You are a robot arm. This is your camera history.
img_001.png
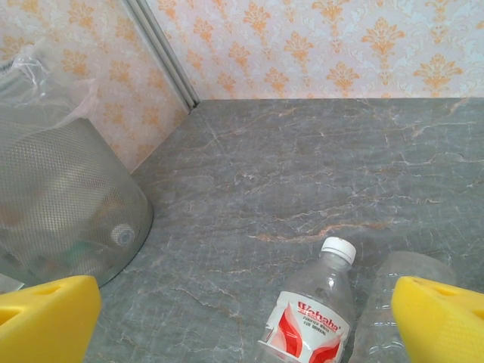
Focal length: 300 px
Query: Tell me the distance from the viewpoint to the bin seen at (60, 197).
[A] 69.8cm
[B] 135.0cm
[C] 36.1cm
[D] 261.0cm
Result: C
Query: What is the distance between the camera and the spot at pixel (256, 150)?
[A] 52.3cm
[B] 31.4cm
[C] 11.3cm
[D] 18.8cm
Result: A
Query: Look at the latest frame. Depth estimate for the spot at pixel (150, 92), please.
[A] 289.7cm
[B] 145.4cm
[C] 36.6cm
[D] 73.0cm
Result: D
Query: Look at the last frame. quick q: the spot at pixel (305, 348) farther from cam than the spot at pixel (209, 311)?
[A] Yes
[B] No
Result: B
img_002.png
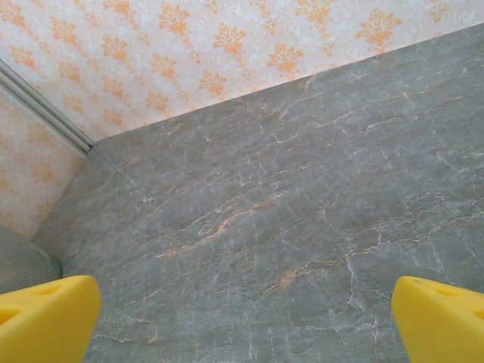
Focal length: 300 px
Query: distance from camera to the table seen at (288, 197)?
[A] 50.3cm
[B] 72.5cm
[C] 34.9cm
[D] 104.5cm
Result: C
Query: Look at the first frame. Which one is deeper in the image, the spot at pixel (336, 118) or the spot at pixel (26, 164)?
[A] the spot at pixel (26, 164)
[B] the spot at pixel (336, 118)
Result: B
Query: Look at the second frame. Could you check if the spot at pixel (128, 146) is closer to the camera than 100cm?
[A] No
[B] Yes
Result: B
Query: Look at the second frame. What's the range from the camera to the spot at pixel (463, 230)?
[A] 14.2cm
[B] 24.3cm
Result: B
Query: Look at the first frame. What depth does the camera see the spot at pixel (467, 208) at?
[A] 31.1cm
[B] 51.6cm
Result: A
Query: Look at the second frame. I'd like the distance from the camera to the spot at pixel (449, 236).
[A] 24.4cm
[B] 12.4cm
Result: A
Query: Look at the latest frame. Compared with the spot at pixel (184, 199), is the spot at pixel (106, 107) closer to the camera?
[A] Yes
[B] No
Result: B
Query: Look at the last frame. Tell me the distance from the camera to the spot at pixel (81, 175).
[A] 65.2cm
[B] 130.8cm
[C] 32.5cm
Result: A
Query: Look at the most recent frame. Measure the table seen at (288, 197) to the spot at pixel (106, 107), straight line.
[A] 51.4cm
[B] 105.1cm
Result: A
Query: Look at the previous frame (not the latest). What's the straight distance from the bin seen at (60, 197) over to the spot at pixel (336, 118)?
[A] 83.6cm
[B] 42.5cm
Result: B
